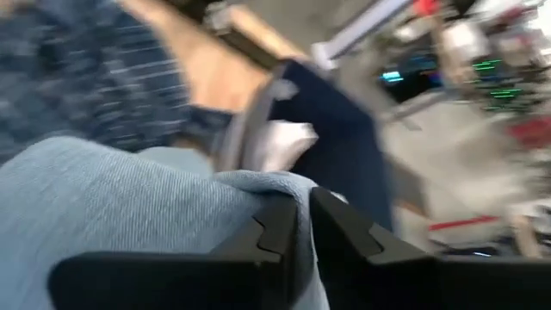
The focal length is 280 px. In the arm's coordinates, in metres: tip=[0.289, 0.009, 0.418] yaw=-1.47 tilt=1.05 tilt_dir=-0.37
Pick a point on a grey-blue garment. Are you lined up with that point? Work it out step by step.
Grey-blue garment: at (288, 185)
Spot straight below the gripper: (98, 283)
Gap right in the picture ≈ -0.013 m, after correcting for the viewing angle (in raw pixels, the point is right of the landing spot)
Gap up in the picture ≈ 0.001 m
Picture right, in the arm's axes = (cos(yaw), sin(yaw)) = (cos(-1.47), sin(-1.47)) = (0.101, -0.995)
Picture up, in the arm's axes = (-sin(yaw), cos(yaw)) = (0.995, 0.101)
Move = gap right × picture right + gap up × picture up = -0.013 × (0.101, -0.995) + 0.001 × (0.995, 0.101) = (0.000, 0.013) m
New position = tip + move = (0.289, 0.009) + (0.000, 0.013) = (0.289, 0.022) m
Distance to move = √(0.000² + 0.013²) = 0.013 m
Lined up (within 0.02 m)? 0.013 < 0.02, so yes
